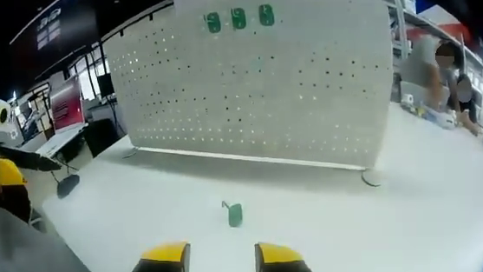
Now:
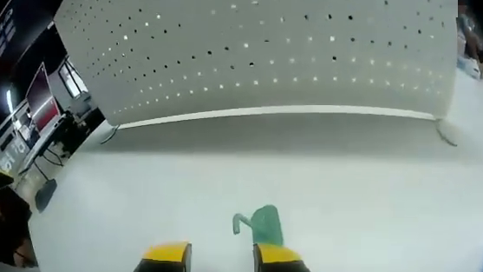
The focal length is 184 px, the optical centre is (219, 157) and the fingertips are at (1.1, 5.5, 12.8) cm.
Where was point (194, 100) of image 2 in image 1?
[198, 139]
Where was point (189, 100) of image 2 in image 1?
[194, 139]
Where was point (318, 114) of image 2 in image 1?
[285, 164]
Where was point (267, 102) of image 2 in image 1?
[248, 151]
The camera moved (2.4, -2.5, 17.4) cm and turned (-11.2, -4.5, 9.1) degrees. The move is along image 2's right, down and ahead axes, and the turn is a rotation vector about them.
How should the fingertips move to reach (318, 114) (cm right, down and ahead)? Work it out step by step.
In image 1: (285, 164)
Lens distortion: too large to triangulate
Depth ≈ 21.6 cm
Right of the camera ≈ 13.3 cm
Down from the camera ≈ -5.8 cm
Offset = (right, down, depth) - fingertips = (13.3, -5.8, 21.6) - (1.1, 5.5, 12.8) = (12.2, -11.3, 8.8) cm
If I closed now, would that point be between the fingertips? no
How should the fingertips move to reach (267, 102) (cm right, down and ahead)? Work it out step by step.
In image 1: (248, 151)
Lens distortion: too large to triangulate
Depth ≈ 23.9 cm
Right of the camera ≈ 6.7 cm
Down from the camera ≈ -7.6 cm
Offset = (right, down, depth) - fingertips = (6.7, -7.6, 23.9) - (1.1, 5.5, 12.8) = (5.6, -13.1, 11.1) cm
If I closed now, would that point be between the fingertips? no
